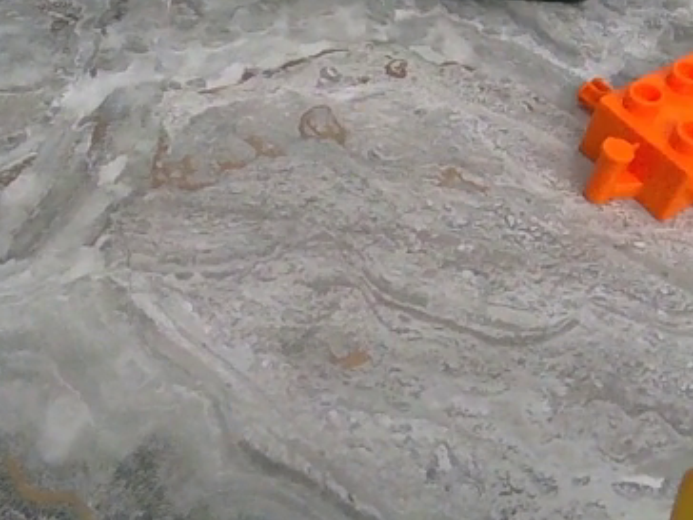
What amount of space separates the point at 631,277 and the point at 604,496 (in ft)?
0.190

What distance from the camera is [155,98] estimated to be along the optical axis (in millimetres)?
222

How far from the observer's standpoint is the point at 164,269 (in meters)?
0.187

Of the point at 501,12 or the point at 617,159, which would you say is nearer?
the point at 617,159

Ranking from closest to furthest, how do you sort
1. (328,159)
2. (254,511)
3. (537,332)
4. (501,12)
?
(254,511), (537,332), (328,159), (501,12)

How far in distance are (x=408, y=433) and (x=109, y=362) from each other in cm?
7.0

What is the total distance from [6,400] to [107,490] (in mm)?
33

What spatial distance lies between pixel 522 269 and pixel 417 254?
0.026 metres

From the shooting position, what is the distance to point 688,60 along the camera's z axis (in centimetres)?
20.6

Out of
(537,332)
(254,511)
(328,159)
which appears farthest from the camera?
(328,159)

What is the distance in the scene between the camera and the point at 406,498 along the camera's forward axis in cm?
15.8

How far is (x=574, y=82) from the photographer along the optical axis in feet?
0.766

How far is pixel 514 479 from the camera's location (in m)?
0.162

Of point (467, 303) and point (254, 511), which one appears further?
point (467, 303)

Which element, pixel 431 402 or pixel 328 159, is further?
pixel 328 159

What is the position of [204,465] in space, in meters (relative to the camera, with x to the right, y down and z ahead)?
(-0.031, 0.044, 0.159)

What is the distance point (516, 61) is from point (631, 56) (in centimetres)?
3.7

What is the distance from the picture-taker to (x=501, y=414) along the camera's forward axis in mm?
170

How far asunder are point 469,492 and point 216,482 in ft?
0.174

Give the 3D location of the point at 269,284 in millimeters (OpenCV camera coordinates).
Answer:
(-19, 6, 186)

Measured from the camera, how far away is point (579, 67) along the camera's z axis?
9.35 inches

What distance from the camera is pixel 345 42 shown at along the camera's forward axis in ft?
0.788

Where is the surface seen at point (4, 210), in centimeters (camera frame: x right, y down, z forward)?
(-9.3, -1.3, 19.6)
